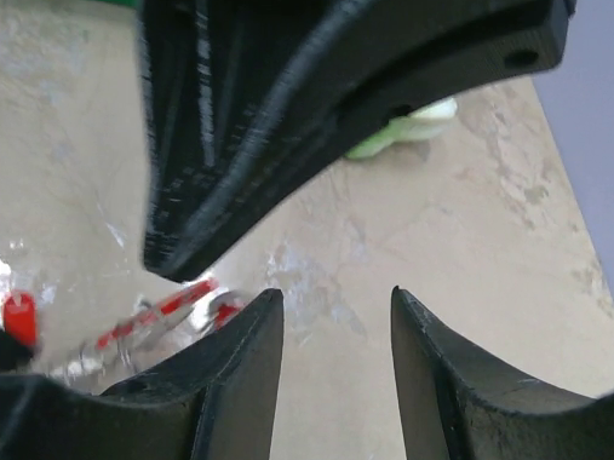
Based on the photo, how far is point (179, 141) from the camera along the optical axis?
13.5 centimetres

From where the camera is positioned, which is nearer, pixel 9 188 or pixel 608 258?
pixel 9 188

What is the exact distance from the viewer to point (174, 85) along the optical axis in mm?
137

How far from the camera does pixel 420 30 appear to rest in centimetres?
9.8

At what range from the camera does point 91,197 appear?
42.0 cm

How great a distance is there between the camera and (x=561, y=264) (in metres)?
0.578

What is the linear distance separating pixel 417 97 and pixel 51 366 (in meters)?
0.344

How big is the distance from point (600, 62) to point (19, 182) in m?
0.700

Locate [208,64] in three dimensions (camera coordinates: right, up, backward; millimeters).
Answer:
(-24, 41, -122)

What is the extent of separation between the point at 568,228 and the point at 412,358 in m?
0.605

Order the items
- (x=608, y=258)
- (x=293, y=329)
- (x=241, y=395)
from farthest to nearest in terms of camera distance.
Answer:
(x=608, y=258) → (x=293, y=329) → (x=241, y=395)

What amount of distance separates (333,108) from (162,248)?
6.0 cm

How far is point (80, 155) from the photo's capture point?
0.433 meters

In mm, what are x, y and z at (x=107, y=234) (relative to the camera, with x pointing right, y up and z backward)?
(-167, -4, -410)

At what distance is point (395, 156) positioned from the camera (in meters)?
0.560

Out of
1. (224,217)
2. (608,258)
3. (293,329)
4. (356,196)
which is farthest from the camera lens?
(608,258)

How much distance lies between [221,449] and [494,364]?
50 mm

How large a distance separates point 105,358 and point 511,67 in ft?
1.163

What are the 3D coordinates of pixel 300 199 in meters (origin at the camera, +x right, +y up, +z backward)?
(-0.006, 0.031, -0.490)

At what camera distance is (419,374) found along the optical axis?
9.3 centimetres

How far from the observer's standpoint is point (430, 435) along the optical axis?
0.270 feet

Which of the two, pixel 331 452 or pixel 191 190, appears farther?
pixel 331 452
